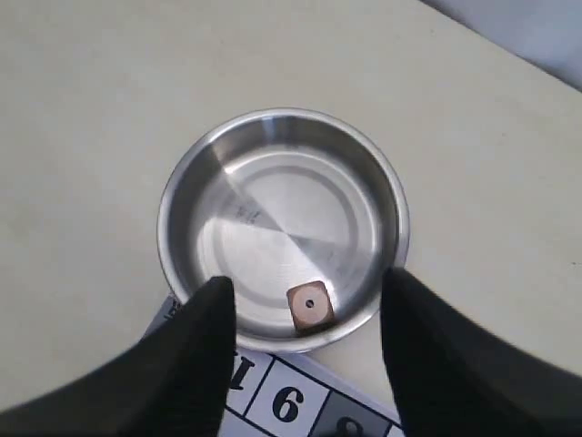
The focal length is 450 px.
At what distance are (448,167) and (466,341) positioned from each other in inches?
12.46

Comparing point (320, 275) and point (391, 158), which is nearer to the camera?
point (320, 275)

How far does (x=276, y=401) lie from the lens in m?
0.32

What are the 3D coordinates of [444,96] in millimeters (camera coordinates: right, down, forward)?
(135, -91, 395)

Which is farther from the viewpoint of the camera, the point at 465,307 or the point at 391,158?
the point at 391,158

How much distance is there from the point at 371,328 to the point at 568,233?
0.568ft

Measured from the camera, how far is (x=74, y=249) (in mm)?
360

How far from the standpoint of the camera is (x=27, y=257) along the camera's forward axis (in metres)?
0.36

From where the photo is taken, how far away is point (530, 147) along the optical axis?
378 mm

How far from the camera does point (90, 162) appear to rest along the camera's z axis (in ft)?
1.26

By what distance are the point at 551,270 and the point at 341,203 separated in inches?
6.57

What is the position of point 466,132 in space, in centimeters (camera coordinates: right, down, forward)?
(15.0, -5.8, 38.4)

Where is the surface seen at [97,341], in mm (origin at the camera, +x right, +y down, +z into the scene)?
(-144, 105, 337)

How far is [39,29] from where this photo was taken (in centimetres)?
42.9

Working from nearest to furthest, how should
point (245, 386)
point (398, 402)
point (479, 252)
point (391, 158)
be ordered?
point (398, 402) < point (245, 386) < point (479, 252) < point (391, 158)

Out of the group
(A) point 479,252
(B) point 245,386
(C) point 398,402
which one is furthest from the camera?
(A) point 479,252

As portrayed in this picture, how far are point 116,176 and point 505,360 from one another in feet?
1.18

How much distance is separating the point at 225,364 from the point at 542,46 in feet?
1.34

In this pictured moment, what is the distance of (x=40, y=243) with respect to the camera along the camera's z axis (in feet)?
1.19

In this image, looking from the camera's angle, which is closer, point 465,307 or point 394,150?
point 465,307

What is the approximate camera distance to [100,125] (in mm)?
395

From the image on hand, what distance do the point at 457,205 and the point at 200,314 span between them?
0.31 m

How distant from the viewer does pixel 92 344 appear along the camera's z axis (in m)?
0.34
